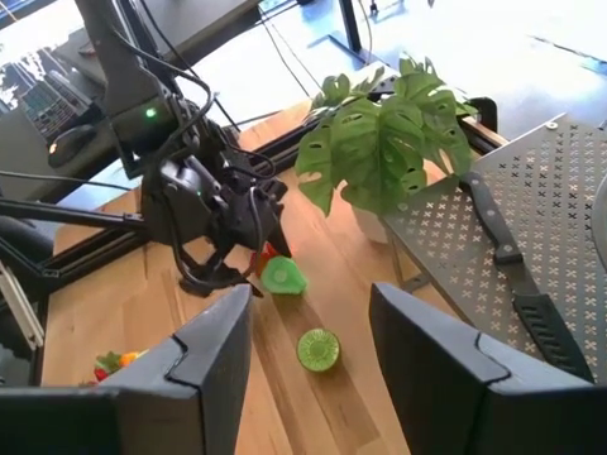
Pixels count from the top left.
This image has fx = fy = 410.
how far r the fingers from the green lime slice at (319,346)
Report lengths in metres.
0.356
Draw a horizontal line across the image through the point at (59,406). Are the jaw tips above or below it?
above
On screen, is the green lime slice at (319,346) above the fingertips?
no
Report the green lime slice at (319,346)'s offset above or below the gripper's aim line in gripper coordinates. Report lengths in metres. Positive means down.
+0.223
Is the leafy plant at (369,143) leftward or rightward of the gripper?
right
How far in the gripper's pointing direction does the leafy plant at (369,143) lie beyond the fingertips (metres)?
0.288
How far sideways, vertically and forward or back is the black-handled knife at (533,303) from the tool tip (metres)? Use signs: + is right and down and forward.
(+0.173, +0.099, +0.160)
